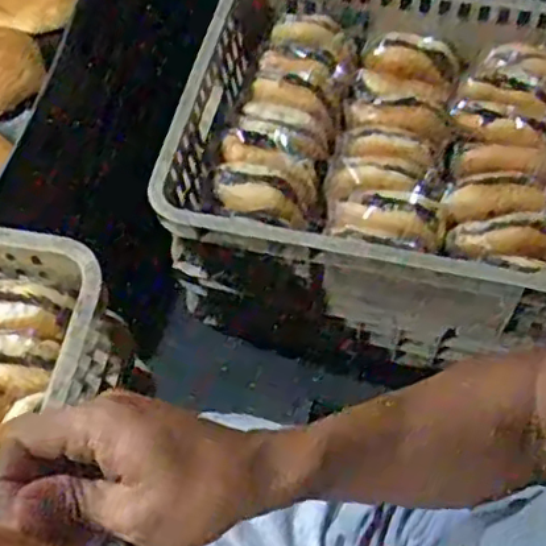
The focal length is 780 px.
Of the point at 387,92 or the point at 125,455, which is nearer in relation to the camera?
the point at 125,455

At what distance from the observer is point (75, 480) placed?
33.7cm

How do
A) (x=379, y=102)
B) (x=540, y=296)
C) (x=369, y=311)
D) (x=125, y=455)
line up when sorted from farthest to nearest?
(x=379, y=102) → (x=369, y=311) → (x=540, y=296) → (x=125, y=455)

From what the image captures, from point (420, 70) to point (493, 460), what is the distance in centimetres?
75.1

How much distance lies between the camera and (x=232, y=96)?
3.410 ft

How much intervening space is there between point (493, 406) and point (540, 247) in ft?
1.70

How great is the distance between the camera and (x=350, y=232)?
0.93 meters

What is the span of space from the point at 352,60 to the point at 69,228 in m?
0.44

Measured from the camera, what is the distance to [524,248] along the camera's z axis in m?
0.89

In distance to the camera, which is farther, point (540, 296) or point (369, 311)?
point (369, 311)

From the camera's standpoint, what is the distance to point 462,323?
90.2 cm

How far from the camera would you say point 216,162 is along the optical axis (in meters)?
0.96

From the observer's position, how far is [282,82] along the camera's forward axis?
1.03 metres

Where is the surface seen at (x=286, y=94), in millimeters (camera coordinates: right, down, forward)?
(19, -233, 1031)

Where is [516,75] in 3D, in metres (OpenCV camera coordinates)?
(0.321, -0.259, 1.037)

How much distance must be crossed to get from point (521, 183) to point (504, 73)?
6.84 inches

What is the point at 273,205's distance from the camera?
94.6 cm

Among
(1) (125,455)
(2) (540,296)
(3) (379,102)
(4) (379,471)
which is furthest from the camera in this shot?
(3) (379,102)

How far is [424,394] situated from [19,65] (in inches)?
31.11

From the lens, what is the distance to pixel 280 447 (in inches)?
15.03

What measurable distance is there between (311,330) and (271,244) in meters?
0.20

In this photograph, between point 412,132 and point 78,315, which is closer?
point 78,315

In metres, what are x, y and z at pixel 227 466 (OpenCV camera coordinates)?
(-0.021, 0.089, 0.353)
